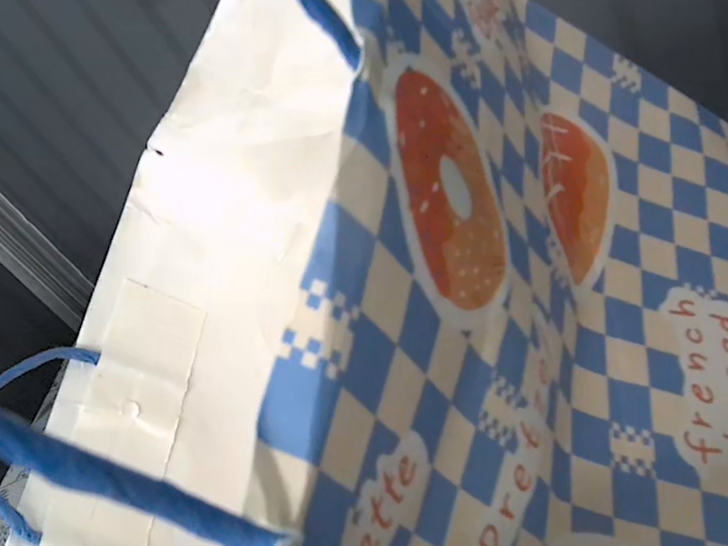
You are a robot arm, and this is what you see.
the paper bag seen at (585, 380) depth value (cm) = 17.1
the spot at (420, 337) depth value (cm) = 11.6
the spot at (42, 163) depth value (cm) = 77.3
the spot at (712, 36) depth value (cm) = 54.3
the spot at (445, 186) depth value (cm) = 13.0
the spot at (685, 343) depth value (cm) = 19.1
depth to the spot at (624, 455) (cm) = 16.7
